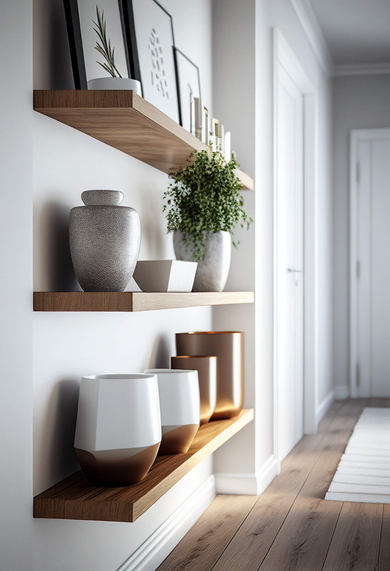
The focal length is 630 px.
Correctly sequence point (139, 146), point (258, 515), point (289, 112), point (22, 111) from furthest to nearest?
point (289, 112) → point (258, 515) → point (139, 146) → point (22, 111)

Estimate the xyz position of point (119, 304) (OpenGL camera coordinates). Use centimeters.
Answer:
(-15, -4, -126)

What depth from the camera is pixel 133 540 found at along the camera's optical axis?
5.91ft

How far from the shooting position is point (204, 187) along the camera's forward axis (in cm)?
193

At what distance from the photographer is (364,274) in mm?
5289

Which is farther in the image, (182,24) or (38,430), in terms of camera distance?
(182,24)

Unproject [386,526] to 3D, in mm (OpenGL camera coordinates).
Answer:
(702, -878, -2293)

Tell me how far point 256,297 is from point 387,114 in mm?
3211

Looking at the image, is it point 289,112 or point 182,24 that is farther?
point 289,112

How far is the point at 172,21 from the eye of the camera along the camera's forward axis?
2.15 meters

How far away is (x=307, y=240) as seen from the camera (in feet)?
13.5

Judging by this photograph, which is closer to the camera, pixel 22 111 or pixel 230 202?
pixel 22 111

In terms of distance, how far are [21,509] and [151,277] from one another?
627 millimetres

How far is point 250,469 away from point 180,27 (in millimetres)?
1777

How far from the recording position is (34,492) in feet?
4.18

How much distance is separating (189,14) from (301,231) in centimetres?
192

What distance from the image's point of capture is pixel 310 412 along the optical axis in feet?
13.0

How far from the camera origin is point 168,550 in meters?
2.03

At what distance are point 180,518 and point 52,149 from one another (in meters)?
1.39

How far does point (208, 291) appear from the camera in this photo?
81.0 inches

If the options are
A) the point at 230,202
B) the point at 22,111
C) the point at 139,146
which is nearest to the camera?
the point at 22,111

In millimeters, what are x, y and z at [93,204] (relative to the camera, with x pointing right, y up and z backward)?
(-215, 171, -1331)

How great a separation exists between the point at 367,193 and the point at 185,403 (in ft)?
13.2
